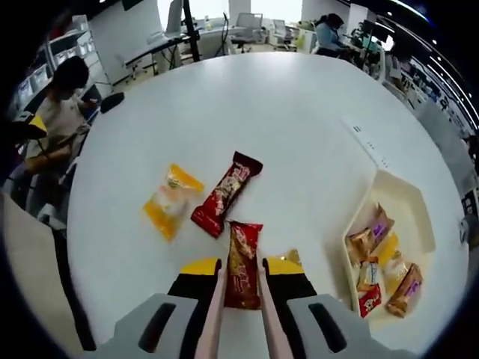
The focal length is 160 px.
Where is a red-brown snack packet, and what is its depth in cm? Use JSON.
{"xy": [208, 216], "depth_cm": 15.5}
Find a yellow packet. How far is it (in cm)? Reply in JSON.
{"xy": [167, 206], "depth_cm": 15.1}
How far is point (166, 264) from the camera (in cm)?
13.9
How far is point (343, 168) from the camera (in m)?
0.189
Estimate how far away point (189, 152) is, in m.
0.207
